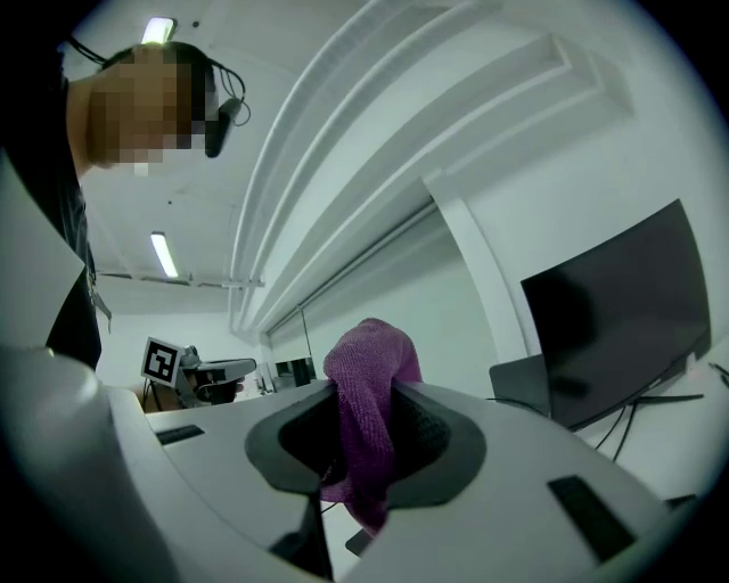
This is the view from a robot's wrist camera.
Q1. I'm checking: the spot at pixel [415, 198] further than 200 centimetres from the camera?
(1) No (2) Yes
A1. 1

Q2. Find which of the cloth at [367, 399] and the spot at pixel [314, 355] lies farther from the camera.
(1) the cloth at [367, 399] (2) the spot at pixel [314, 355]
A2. 2

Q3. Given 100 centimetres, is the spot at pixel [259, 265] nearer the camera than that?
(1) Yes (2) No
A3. 2

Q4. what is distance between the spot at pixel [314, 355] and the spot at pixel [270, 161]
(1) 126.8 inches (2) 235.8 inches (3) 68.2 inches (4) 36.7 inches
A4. 3

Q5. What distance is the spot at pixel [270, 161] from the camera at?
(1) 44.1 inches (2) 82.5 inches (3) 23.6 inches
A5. 3

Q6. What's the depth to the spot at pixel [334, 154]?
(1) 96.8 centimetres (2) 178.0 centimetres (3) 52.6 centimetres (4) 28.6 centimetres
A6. 1

